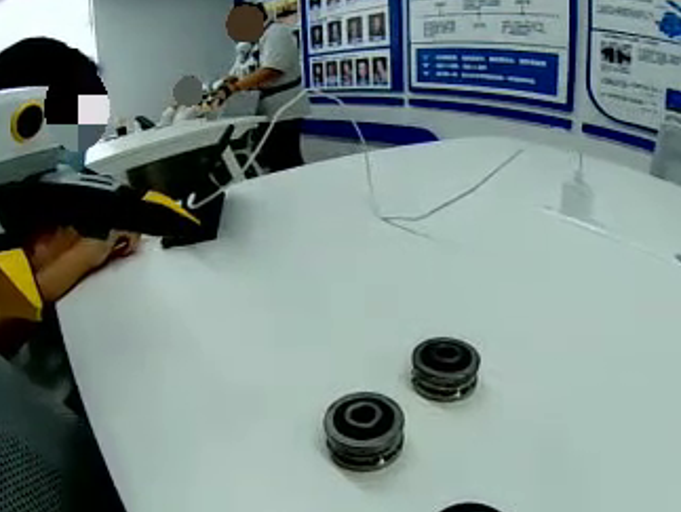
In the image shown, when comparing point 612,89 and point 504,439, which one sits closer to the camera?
point 504,439

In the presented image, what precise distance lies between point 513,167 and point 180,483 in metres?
0.815

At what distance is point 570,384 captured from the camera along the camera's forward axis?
0.815ft

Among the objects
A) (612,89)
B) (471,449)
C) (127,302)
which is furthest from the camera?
(612,89)

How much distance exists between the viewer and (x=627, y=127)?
1852mm

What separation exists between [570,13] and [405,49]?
118.0cm

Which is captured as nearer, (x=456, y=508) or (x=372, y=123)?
(x=456, y=508)

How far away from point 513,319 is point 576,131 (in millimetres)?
2204

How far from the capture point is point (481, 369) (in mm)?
270

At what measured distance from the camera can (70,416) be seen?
0.253 metres

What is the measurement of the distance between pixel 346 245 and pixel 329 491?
31.0cm

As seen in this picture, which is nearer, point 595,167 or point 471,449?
point 471,449

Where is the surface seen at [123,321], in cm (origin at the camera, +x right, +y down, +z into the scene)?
(-19.7, 4.9, 36.9)

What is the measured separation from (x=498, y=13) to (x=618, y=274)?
7.753 ft

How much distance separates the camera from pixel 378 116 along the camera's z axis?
320.5 cm

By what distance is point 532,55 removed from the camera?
212.5 cm

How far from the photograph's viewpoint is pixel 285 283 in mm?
404

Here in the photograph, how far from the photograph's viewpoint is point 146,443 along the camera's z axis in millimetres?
228

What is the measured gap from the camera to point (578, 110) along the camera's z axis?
2.033 m

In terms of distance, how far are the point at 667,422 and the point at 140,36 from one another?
474.9cm

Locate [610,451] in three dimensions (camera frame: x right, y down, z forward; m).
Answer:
(0.149, 0.100, 0.194)

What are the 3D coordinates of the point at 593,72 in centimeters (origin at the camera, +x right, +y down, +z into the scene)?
(122.3, -101.9, 188.3)

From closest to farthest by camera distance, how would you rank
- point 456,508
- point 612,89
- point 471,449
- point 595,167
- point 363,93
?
point 456,508, point 471,449, point 595,167, point 612,89, point 363,93
